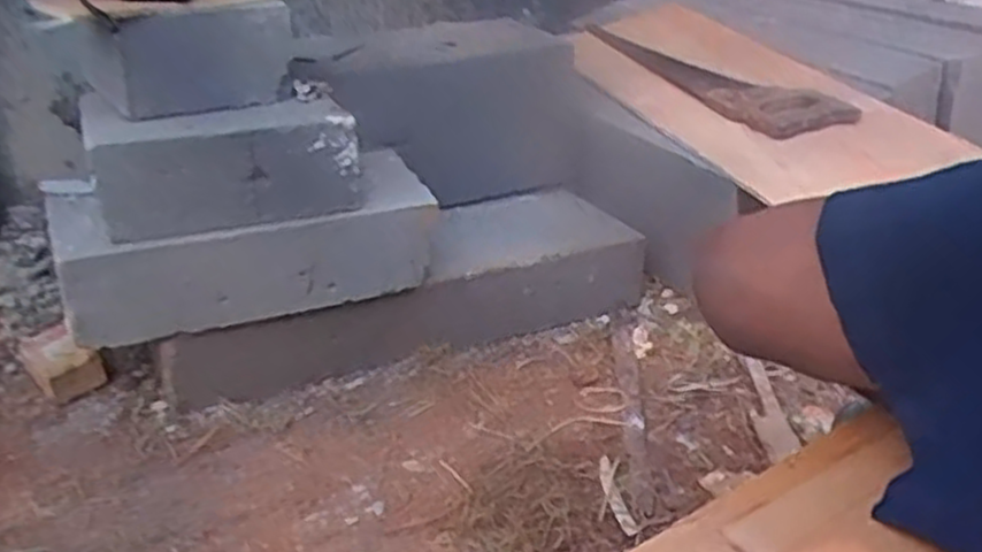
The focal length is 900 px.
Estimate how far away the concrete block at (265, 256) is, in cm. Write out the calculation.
Edges: (55, 274), (435, 223)
Real size ≈ 40.2 cm
Size in the image = sqrt((435 - 55)^2 + (274 - 223)^2) = 383 px
Depth = focal length * real size / size in the image = 900 * 40.2 / 383 = 94.5 cm
